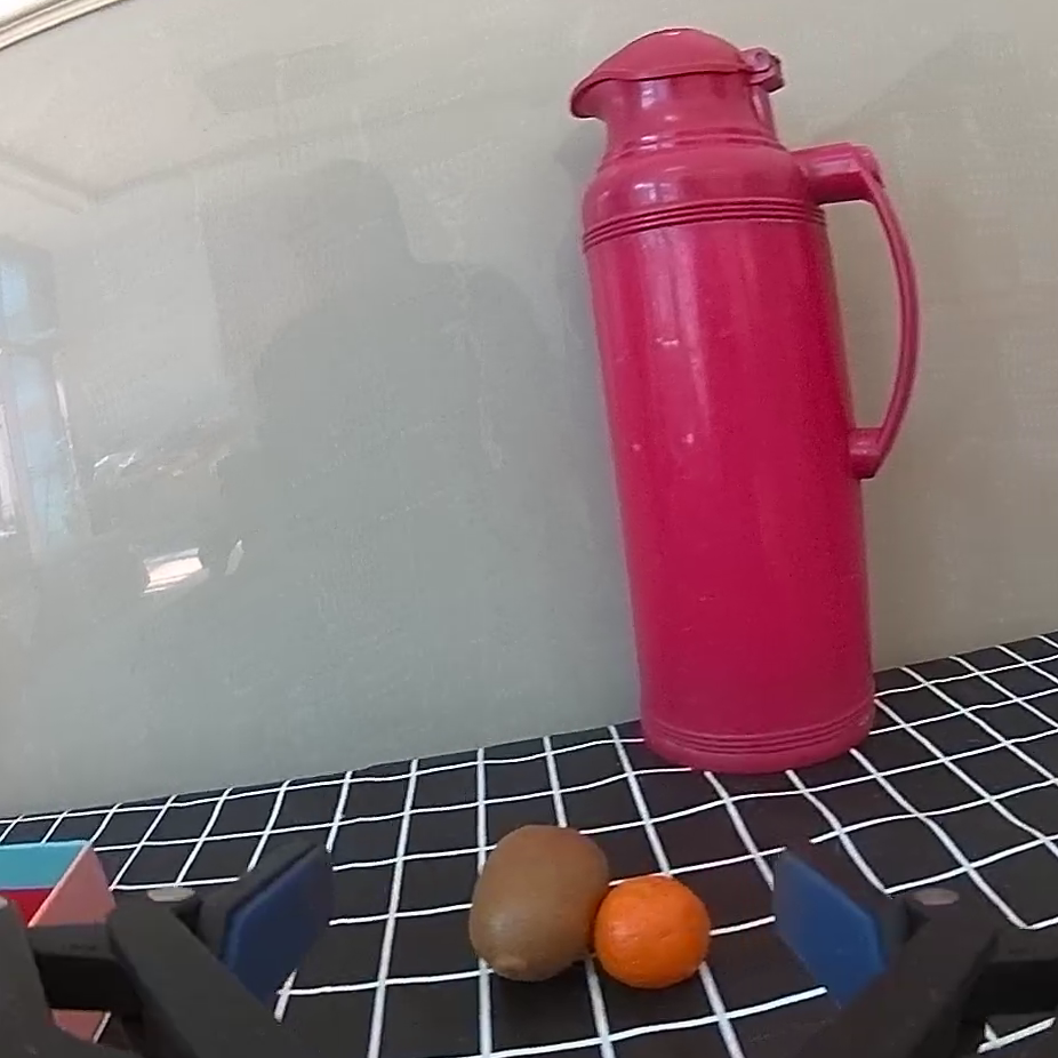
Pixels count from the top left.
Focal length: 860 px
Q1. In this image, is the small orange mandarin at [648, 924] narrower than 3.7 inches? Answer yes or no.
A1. Yes

